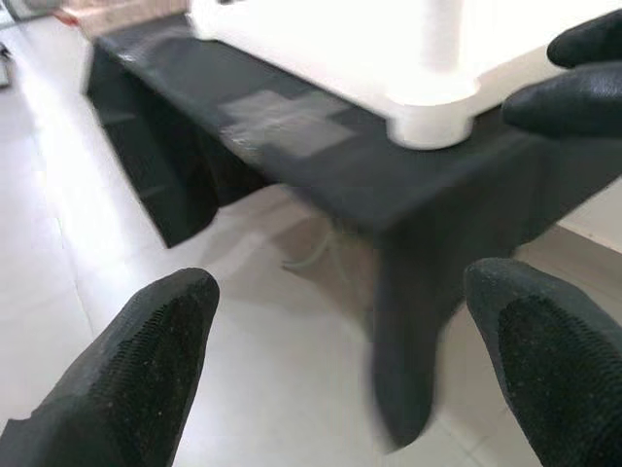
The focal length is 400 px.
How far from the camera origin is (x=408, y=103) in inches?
9.43

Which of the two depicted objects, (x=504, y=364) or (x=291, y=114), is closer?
(x=504, y=364)

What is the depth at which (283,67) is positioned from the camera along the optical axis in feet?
1.329

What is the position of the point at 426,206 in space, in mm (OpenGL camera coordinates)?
(62, 15, -231)

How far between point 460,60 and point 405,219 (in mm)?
98

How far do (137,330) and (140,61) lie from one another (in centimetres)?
53.6

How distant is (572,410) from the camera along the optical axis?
0.065 m

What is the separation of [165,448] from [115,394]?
0.019 metres

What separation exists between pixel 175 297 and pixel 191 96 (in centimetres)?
35.7

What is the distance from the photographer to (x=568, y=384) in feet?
0.219

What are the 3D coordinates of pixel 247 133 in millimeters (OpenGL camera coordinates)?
(-57, 79, -317)

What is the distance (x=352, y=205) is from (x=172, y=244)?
1.007 meters

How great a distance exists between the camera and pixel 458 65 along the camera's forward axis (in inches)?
9.13

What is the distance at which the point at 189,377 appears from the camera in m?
0.083

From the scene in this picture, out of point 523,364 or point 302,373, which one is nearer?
point 523,364

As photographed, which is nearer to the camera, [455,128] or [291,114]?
[455,128]

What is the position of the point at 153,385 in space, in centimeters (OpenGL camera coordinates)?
(-2.9, -2.6, -6.9)

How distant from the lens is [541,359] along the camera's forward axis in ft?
0.238

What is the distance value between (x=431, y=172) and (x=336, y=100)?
131 mm

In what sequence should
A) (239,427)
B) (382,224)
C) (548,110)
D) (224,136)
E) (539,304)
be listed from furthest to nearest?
(239,427) → (224,136) → (382,224) → (548,110) → (539,304)

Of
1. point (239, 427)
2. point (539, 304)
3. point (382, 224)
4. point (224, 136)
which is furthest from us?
point (239, 427)

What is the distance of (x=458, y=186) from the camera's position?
23.9 cm

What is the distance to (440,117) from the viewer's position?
0.788ft
